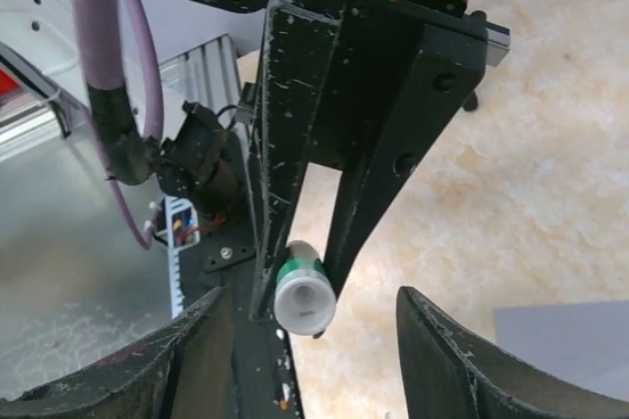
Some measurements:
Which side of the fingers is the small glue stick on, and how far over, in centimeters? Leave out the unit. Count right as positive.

-0.3

